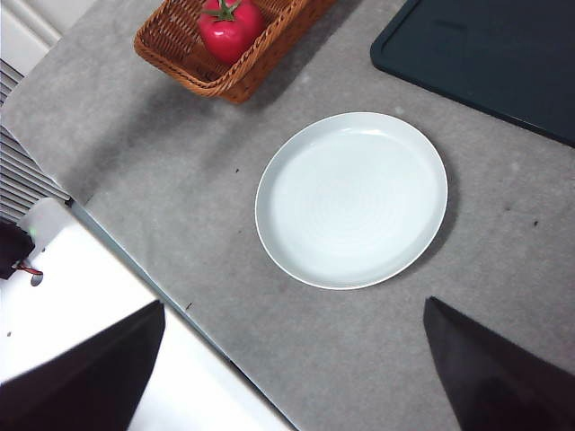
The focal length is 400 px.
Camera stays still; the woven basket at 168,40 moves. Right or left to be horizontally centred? Right.
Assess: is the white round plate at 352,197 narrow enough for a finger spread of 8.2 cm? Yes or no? No.
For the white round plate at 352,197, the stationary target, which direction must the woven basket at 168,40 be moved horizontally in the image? Right.
